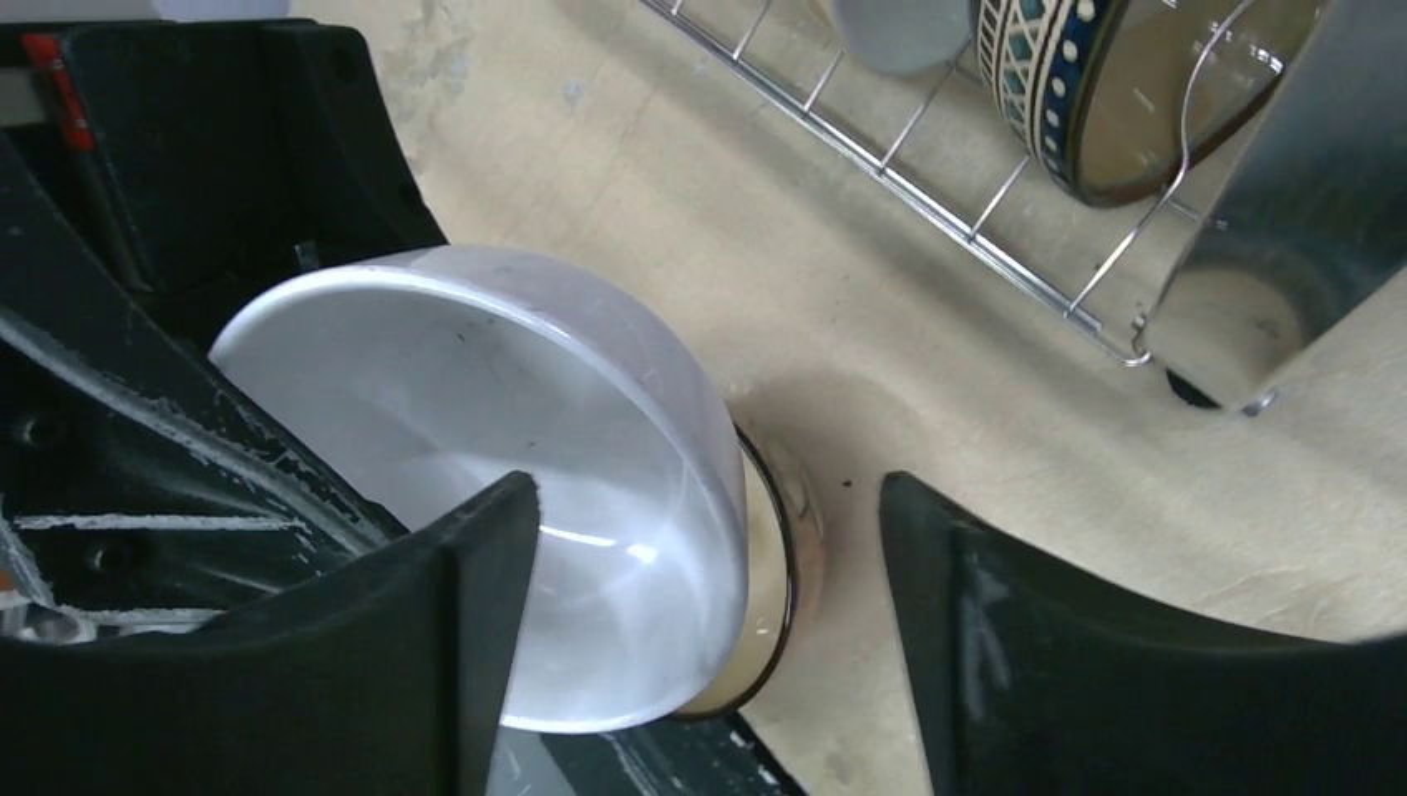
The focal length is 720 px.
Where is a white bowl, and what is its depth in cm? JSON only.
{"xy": [457, 364], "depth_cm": 15.3}
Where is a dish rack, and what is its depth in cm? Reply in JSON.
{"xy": [934, 211], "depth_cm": 22.7}
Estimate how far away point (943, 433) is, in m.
0.276
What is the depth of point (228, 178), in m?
0.159
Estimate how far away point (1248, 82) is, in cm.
17.4
